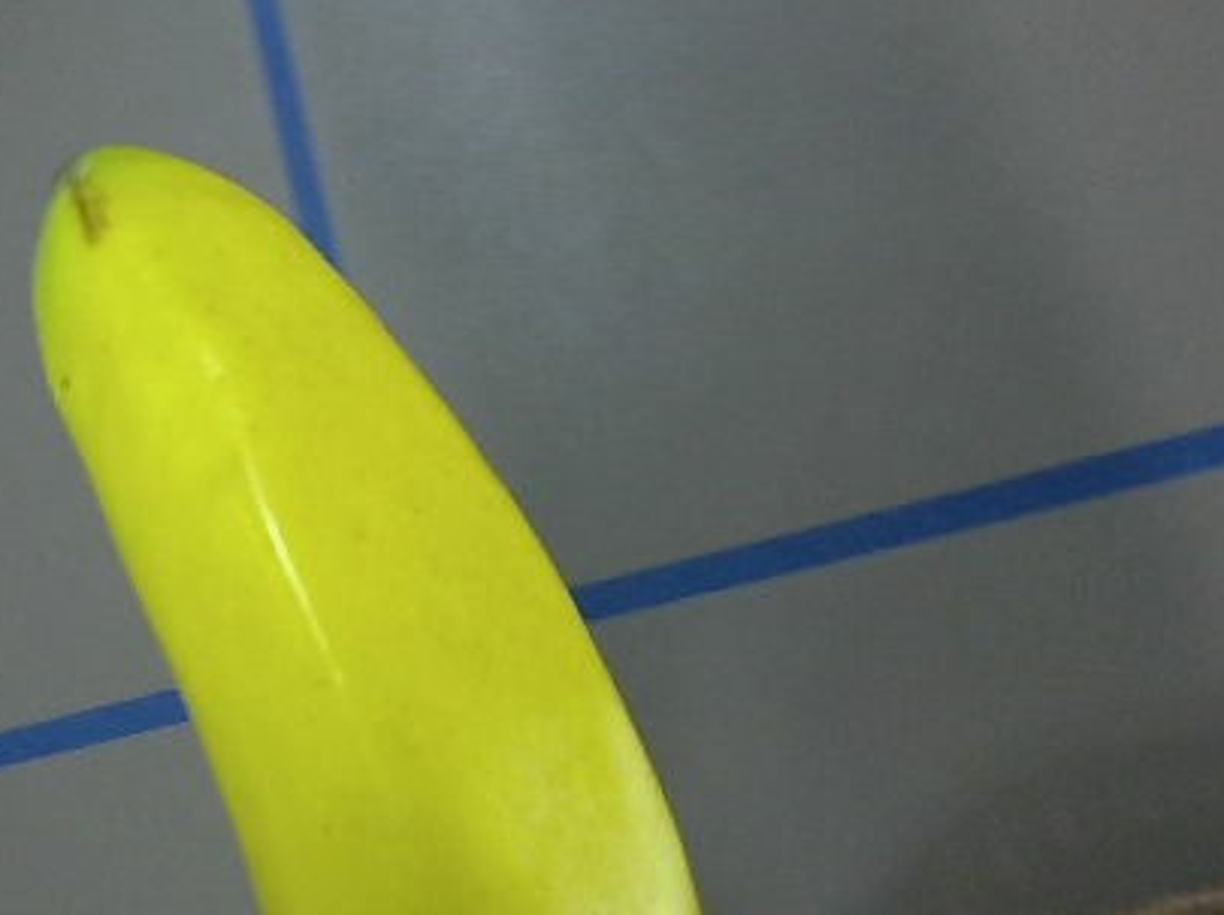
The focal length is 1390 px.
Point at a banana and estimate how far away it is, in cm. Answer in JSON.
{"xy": [424, 756], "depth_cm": 13.5}
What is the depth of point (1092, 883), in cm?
33.6
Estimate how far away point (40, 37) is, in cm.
47.3
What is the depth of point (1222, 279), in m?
0.359
